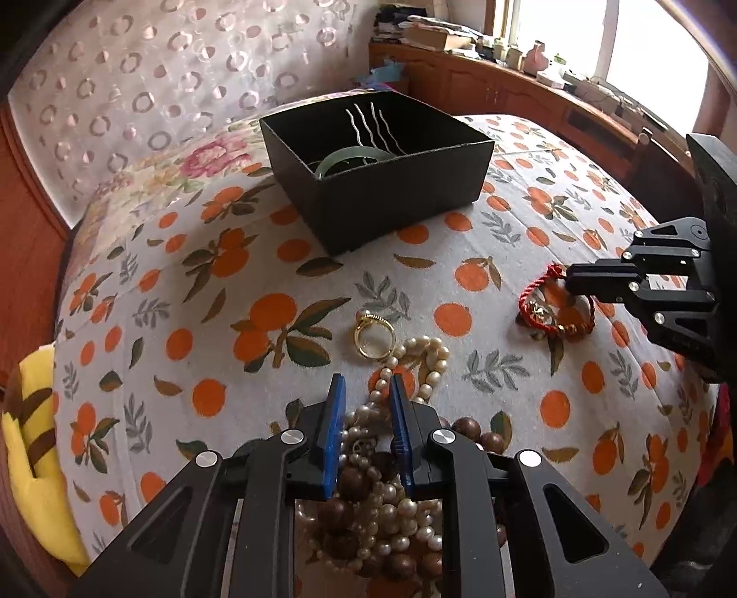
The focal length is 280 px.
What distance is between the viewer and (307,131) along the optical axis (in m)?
0.198

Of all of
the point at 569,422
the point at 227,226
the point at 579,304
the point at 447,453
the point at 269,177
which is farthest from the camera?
the point at 269,177

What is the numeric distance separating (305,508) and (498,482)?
0.073 m

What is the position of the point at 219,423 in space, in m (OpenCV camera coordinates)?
(-0.073, 0.055, 0.119)

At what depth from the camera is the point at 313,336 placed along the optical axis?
0.144 m

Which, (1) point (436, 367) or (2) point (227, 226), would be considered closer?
(1) point (436, 367)

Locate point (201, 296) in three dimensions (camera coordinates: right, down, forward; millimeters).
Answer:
(-106, -11, 158)

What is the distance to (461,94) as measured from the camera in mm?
1175

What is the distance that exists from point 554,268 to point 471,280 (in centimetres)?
6.6

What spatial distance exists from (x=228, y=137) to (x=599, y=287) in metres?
1.202

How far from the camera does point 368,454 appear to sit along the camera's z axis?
0.101 metres

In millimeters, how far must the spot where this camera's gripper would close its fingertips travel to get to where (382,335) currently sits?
28

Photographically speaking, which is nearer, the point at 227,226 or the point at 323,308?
the point at 323,308

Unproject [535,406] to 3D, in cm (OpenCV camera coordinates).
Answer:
(8.6, 4.8, 12.2)

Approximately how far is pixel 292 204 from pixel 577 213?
10.23 inches

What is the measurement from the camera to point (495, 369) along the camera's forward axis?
0.133m

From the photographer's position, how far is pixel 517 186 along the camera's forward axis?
0.219 metres

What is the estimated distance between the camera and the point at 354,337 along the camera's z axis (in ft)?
0.468

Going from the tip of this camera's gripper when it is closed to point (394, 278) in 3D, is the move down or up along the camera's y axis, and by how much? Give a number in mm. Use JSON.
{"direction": "up", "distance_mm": 55}

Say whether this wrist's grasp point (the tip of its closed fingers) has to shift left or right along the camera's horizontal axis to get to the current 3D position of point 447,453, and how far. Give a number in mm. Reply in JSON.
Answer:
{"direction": "right", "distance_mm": 22}

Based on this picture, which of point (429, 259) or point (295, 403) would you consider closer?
point (295, 403)

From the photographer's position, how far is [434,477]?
0.064 m

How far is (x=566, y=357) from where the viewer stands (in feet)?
0.443

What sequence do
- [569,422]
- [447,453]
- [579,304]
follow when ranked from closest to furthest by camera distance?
[447,453], [569,422], [579,304]

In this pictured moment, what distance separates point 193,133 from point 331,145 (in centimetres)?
189.5

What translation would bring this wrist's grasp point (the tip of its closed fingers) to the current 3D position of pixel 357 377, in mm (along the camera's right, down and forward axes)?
(-5, -4, 2)

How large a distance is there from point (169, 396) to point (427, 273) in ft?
0.545
